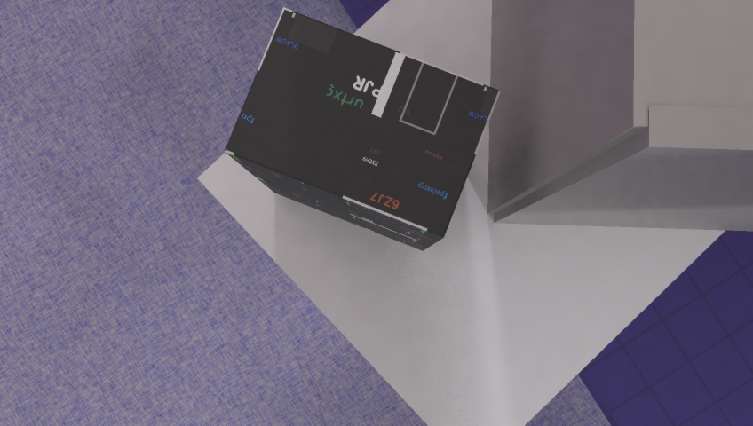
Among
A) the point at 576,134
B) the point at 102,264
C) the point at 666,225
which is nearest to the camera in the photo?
the point at 576,134

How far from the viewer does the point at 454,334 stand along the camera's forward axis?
455 mm

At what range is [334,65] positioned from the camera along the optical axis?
313 millimetres

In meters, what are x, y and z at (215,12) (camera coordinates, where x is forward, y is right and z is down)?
(1.231, -0.238, -0.296)

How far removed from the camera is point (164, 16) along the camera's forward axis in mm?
1231

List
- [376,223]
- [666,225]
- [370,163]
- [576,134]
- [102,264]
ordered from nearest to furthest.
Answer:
[576,134] < [370,163] < [376,223] < [666,225] < [102,264]

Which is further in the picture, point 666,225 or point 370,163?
point 666,225

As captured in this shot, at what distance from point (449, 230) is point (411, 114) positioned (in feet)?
0.518

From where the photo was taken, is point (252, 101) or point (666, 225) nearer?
point (252, 101)

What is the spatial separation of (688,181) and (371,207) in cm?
11.1

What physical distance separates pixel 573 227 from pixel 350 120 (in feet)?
0.638

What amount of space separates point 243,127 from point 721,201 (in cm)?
18.1

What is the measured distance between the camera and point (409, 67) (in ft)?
1.025

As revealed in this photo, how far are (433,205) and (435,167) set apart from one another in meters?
0.014

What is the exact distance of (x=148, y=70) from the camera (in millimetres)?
1225

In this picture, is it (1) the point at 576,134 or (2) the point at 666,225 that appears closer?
(1) the point at 576,134

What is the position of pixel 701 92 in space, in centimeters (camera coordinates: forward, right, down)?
(19.6, 7.7, -2.8)

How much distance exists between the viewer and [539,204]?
1.130ft

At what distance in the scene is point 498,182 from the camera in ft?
1.378

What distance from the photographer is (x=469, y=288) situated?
0.457 meters

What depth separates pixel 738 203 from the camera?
1.036 ft

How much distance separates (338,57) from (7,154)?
3.426 feet

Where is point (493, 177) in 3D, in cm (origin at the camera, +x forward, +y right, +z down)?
(44.1, 6.2, -1.9)
